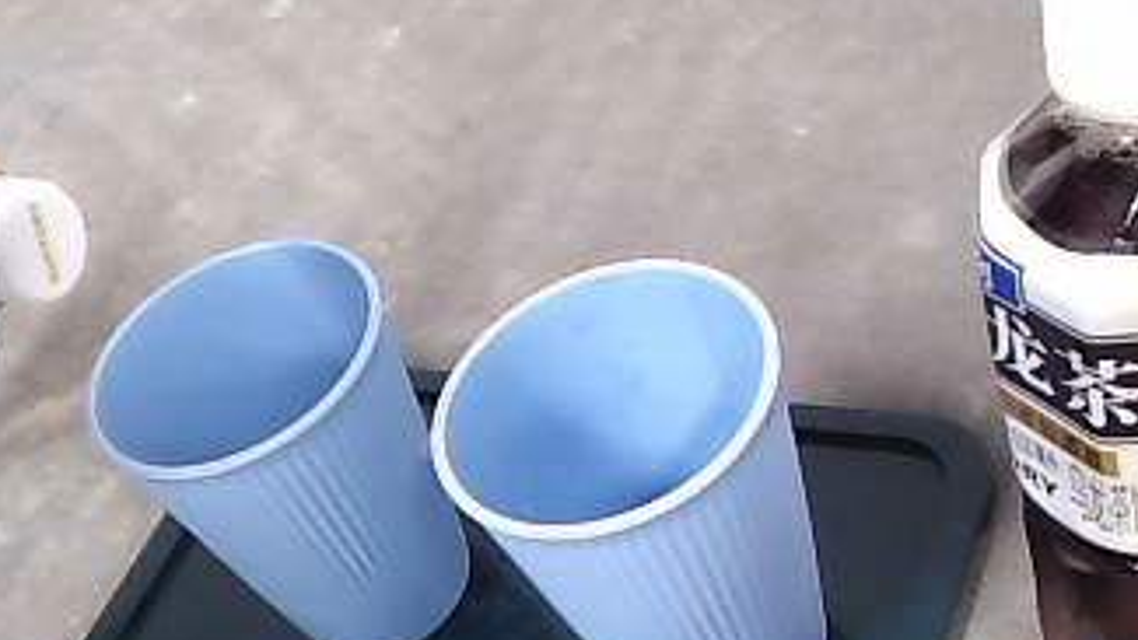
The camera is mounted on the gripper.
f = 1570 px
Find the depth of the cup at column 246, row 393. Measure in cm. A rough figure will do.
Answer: About 45cm.
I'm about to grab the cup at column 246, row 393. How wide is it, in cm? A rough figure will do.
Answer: Around 7cm across.
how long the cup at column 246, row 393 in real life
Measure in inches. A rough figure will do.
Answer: It comes to about 5in.
